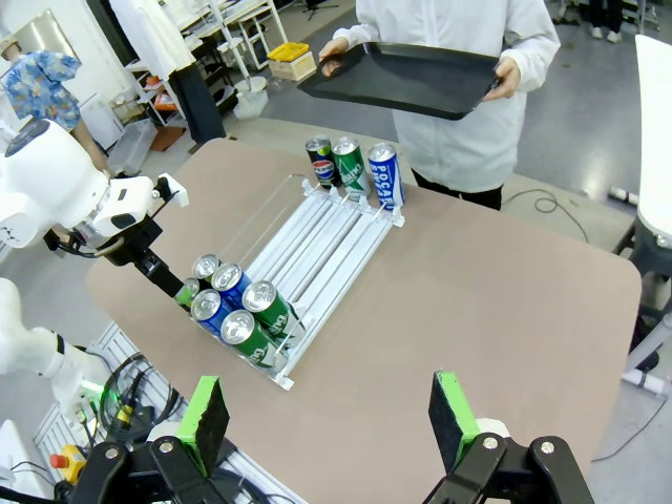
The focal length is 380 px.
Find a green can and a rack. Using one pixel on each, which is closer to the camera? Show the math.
Green can: at (263, 299), depth ≈ 52.0 cm
Rack: at (309, 244), depth ≈ 73.9 cm
Compare the depths: 52.0 < 73.9
Answer: green can
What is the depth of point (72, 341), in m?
2.02
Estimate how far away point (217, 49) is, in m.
2.62
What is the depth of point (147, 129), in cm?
286.2
